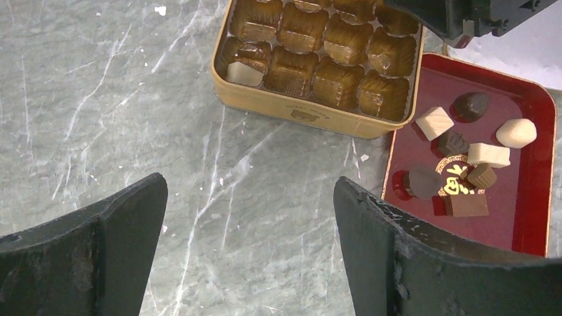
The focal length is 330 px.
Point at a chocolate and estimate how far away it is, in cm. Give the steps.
Location: (472, 102)
Opposite edges: (471, 93), (471, 121)
Span in pixels = 121 − 93 = 28 px
Real span ≈ 2.9 cm
Distance = focal length × real span ÷ span in pixels = 330 × 2.9 ÷ 28 = 34.2 cm
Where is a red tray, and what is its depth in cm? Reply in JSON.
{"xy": [513, 231], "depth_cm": 33.4}
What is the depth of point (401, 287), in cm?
7.7
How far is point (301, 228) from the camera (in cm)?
31.6
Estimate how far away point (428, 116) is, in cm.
33.2
